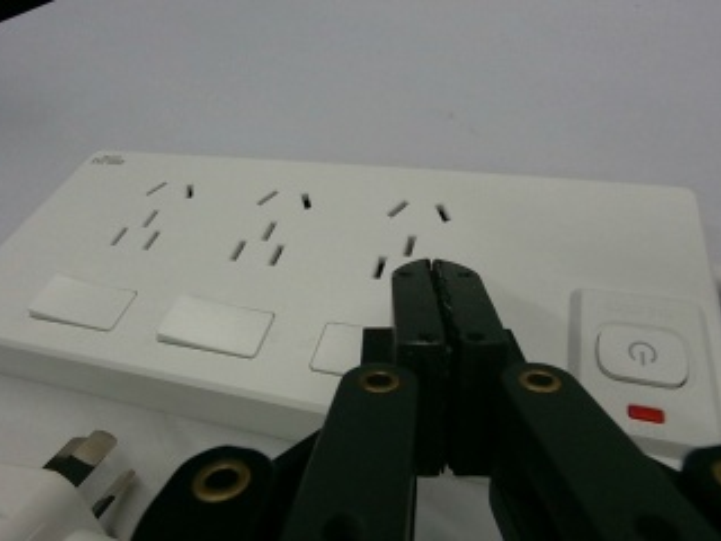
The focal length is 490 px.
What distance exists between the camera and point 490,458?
0.244ft

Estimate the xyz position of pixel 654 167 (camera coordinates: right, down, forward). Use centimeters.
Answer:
(10.8, -3.8, 17.4)

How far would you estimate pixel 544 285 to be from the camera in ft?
0.395

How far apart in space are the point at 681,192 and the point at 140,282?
0.513 ft

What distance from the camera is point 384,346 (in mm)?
85

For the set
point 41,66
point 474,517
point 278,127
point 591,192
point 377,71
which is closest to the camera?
point 474,517

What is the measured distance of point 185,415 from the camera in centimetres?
13.9

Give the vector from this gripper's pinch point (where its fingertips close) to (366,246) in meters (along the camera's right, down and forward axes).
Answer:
(-0.014, -0.013, 0.027)

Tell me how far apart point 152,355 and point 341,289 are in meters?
0.051

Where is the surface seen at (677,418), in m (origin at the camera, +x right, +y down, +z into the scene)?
(0.063, 0.029, 0.093)

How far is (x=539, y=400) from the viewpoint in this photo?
64 mm

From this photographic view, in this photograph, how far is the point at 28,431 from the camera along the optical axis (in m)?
0.147

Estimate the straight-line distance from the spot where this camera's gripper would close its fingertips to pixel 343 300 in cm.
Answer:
2.5

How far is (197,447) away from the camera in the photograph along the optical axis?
5.29 inches

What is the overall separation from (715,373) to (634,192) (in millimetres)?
58

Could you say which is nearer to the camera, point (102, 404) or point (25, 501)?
point (25, 501)

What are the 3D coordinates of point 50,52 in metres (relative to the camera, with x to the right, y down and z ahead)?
(-0.206, -0.145, 0.337)

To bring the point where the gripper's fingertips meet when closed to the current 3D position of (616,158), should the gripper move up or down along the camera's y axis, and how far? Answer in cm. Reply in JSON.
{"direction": "up", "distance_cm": 4.9}

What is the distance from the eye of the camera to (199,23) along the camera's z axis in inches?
13.06

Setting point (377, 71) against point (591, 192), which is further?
point (377, 71)

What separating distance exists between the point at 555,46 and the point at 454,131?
0.285 feet

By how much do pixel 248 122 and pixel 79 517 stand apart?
0.599ft

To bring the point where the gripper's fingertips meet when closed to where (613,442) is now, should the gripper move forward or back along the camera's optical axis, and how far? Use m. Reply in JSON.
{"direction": "back", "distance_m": 0.056}

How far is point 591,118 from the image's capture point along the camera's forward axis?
7.81 inches

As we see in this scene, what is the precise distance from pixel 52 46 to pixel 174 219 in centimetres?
27.3

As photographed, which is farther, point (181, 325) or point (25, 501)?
point (181, 325)

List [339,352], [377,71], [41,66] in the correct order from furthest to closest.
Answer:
[41,66], [377,71], [339,352]
